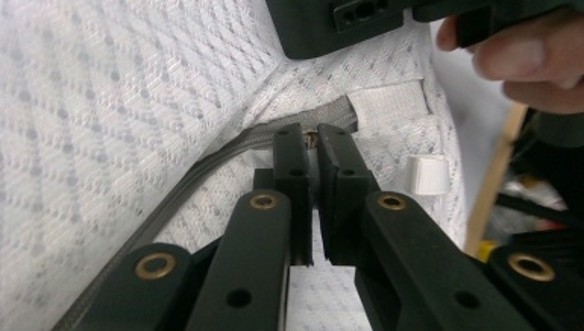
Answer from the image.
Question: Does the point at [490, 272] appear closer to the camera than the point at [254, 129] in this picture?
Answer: yes

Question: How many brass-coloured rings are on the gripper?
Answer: There are four brass-coloured rings on the gripper.

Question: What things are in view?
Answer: White textured fabric, a grey zipper, a black gripper, part of a hand, a black device

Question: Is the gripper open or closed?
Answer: The gripper is nearly closed, with only a narrow gap between its jaws.

